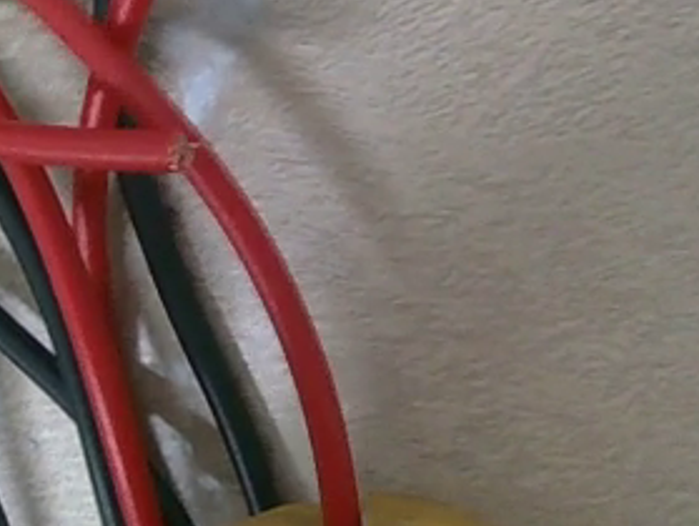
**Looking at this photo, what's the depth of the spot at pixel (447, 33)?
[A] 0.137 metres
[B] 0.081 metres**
B

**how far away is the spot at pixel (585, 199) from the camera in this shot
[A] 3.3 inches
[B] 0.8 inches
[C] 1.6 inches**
A

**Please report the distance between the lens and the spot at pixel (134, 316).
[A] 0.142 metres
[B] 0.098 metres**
B

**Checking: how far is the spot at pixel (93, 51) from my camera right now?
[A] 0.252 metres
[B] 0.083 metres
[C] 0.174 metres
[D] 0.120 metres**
B

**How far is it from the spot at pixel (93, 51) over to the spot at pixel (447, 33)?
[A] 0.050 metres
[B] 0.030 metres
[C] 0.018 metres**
B

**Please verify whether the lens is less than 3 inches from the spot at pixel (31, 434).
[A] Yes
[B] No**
B

